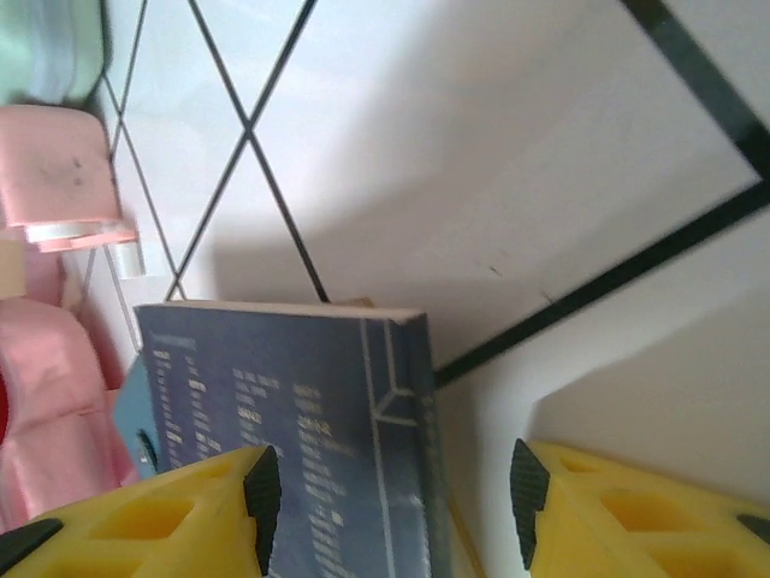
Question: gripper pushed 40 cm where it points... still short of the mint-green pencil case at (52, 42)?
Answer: no

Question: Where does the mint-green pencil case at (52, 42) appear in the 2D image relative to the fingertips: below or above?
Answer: above

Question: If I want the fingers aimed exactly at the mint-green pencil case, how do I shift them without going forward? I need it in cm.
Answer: 16 cm left, then 8 cm up

